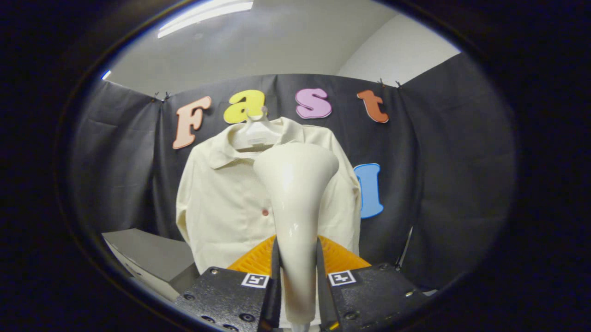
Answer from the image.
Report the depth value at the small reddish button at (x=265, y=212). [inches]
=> I'd say 11.2 in.
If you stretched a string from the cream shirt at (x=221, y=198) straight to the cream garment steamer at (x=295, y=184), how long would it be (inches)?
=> Approximately 9.0 in.
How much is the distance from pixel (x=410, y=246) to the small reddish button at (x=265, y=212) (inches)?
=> It comes to 37.5 in.
